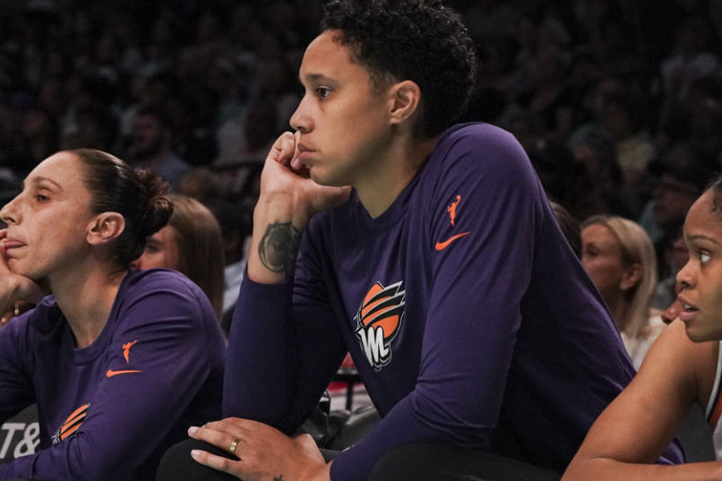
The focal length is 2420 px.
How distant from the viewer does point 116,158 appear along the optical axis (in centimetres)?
596

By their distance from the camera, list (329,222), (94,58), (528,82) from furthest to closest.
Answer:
(94,58) > (528,82) > (329,222)

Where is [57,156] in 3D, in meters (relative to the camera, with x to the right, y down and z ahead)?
(-0.74, -0.20, 5.86)

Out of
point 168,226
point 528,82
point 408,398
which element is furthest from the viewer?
point 528,82

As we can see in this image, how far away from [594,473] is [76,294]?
2.04m

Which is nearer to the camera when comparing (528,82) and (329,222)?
(329,222)

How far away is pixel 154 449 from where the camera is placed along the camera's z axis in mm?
5325

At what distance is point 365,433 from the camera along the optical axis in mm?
6127

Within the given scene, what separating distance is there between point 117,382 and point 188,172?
23.7ft

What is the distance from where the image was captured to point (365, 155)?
4656 millimetres

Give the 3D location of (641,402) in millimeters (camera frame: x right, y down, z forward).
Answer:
(476, 275, 4107)

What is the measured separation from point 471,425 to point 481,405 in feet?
0.14

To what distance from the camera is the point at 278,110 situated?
54.9 ft

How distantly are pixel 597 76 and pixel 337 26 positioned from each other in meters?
10.6

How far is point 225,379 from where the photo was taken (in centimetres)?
502

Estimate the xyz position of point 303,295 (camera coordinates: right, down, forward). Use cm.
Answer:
(-12, 12, 515)

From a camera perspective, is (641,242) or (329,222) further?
(641,242)

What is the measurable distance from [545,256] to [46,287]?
2381 millimetres

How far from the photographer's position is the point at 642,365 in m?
4.28

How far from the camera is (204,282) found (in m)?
7.92

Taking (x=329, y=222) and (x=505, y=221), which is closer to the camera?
(x=505, y=221)

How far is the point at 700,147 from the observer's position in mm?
12336

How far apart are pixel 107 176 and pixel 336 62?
1253 millimetres
